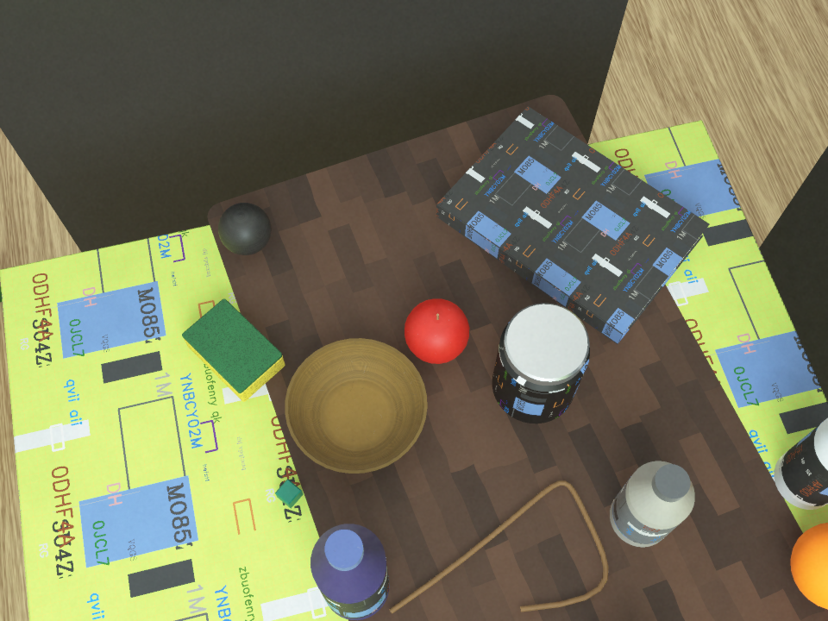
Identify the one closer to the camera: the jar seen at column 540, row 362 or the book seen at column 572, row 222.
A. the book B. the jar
B

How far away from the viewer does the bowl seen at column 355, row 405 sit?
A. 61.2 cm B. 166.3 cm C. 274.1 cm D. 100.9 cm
D

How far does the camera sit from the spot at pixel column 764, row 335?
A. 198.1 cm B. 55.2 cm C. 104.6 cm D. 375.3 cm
C

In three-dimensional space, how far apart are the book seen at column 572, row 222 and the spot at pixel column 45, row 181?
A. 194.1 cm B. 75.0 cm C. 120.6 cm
B

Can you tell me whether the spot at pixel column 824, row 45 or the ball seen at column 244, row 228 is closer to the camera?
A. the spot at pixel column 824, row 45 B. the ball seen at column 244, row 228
B

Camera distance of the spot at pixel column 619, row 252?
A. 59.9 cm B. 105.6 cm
B

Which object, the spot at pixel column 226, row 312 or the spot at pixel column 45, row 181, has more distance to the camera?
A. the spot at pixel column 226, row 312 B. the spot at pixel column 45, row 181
B

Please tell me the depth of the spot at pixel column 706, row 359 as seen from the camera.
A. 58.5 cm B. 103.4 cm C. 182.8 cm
B

